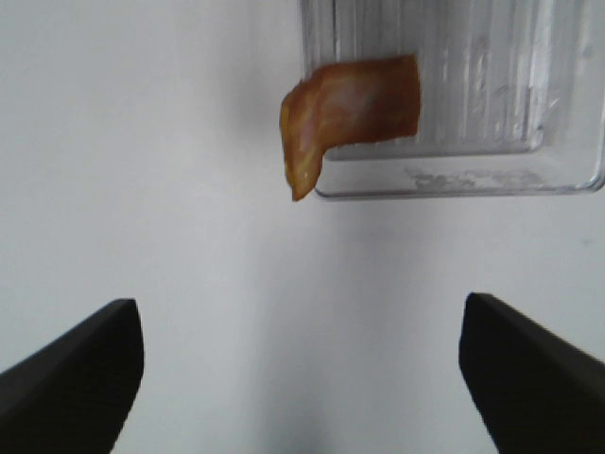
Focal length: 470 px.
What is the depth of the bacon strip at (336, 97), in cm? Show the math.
Real size ≈ 4.5 cm
Endpoints: (320, 68), (362, 142)
Size in the image = √((362 - 320)² + (142 - 68)²) = 85 px
Distance = focal length × real size / size in the image = 470 × 4.5 / 85 = 24.9 cm
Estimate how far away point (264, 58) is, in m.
0.243
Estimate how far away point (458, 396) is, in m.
0.307
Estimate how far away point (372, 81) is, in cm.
24.1
